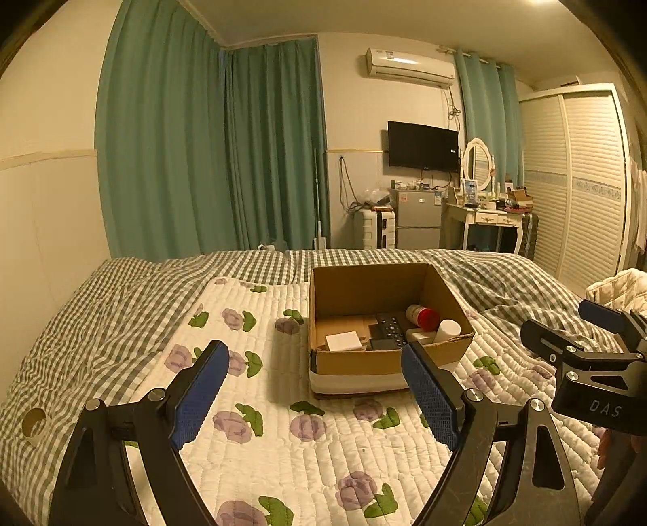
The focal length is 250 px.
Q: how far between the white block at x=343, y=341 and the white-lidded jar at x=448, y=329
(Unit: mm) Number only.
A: 168
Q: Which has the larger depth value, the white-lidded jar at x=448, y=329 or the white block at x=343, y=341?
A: white block
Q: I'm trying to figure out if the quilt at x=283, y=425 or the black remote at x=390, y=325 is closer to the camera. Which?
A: quilt
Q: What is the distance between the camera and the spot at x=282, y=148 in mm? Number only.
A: 2100
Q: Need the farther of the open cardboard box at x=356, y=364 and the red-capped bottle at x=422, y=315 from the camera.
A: red-capped bottle
